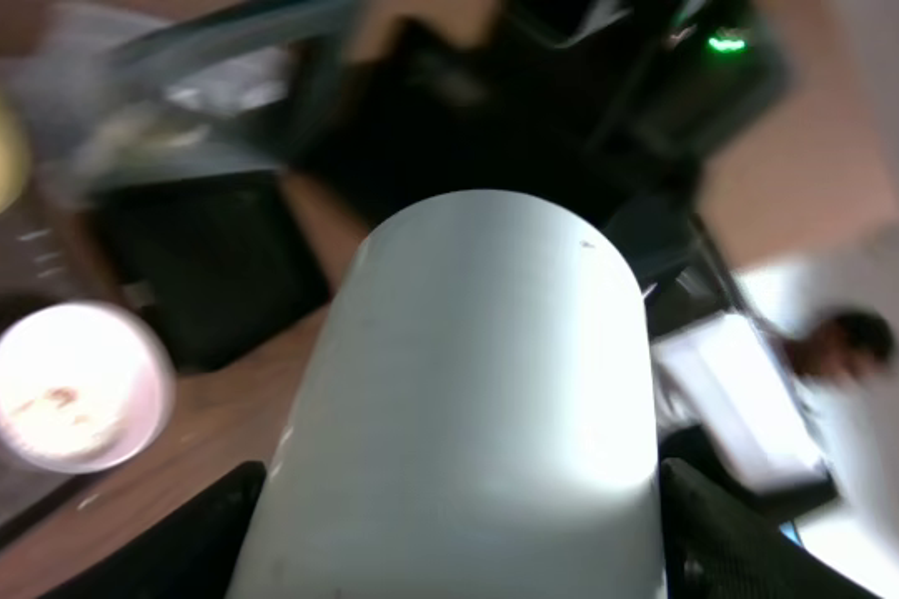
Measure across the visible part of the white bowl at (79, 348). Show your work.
Actual span ≈ 12.6 cm
Edge pixels: (63, 471), (84, 302)
Span in pixels = √((84 - 63)² + (471 - 302)²) = 170 px
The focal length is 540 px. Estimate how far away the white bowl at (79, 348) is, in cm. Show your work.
Depth = focal length · actual span / span in pixels = 540 · 12.6 / 170 = 40.0 cm
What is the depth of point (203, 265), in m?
0.582
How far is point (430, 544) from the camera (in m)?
0.065
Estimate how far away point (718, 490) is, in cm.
7.9
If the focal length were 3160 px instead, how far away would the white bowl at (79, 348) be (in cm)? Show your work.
Depth = focal length · actual span / span in pixels = 3160 · 12.6 / 170 = 234.2 cm
